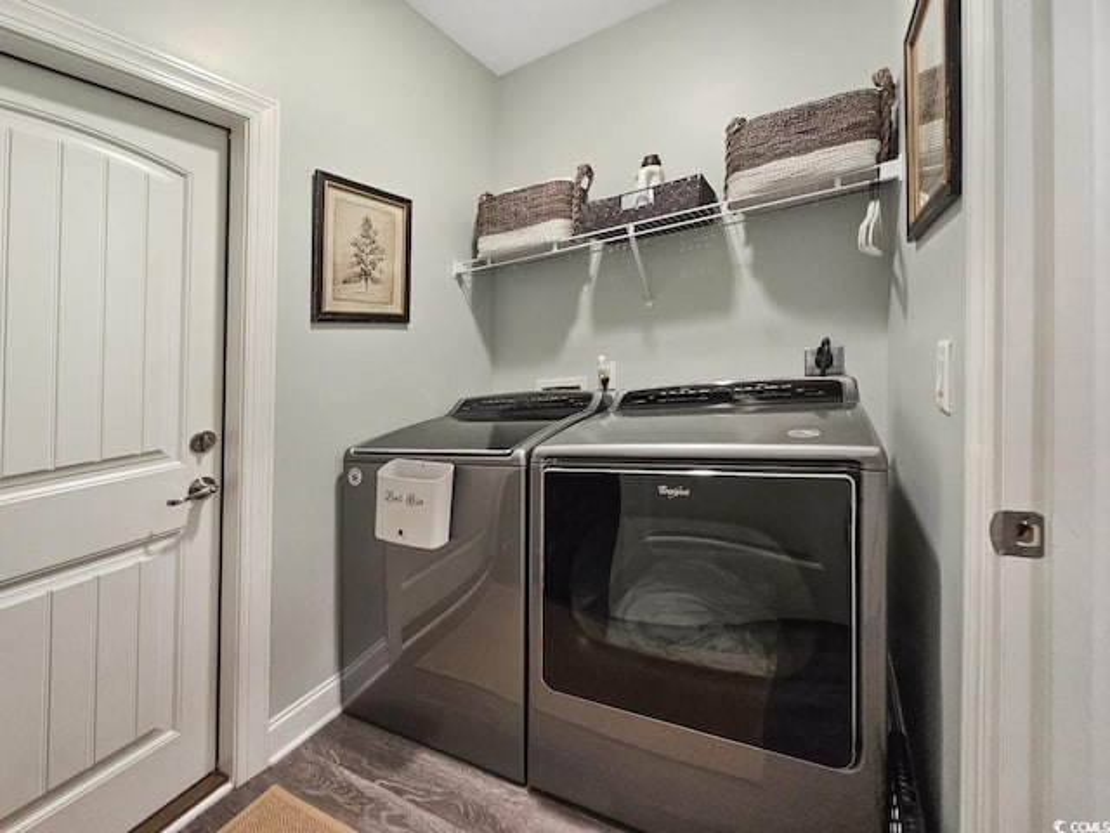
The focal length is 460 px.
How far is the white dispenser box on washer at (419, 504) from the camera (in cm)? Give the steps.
Edges: (415, 459), (415, 548)
Physical size ≈ 26.5 cm
Size in the image = 548 − 459 = 89 px
Distance = focal length × physical size / size in the image = 460 × 26.5 / 89 = 137.0 cm
